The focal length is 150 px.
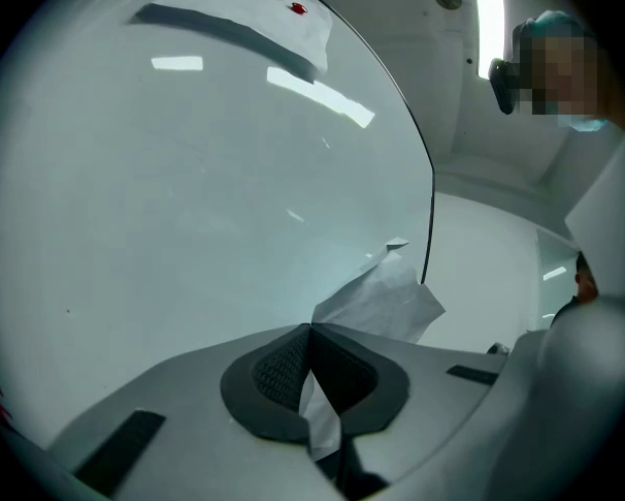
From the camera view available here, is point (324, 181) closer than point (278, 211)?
No

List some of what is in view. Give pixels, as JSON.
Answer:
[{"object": "paper", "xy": [377, 296]}]

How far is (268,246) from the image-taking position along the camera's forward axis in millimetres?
97

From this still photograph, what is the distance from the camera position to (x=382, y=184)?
18.9 cm

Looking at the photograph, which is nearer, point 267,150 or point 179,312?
point 179,312

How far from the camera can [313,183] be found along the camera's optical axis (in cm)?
11.6

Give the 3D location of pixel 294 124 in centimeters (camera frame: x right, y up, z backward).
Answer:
(-1.4, 9.9, -10.1)

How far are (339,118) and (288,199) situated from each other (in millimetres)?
118

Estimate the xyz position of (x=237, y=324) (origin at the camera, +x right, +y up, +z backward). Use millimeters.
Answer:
(-46, -46, -85)

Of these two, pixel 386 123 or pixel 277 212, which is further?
pixel 386 123

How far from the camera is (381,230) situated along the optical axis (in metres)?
0.188

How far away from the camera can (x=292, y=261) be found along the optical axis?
0.109 meters

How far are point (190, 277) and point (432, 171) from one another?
709 mm

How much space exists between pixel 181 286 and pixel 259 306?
0.157ft

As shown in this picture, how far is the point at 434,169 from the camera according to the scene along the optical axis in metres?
0.469

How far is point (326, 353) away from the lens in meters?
0.086

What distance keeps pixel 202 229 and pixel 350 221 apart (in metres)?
0.122

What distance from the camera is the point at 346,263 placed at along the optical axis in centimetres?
14.6
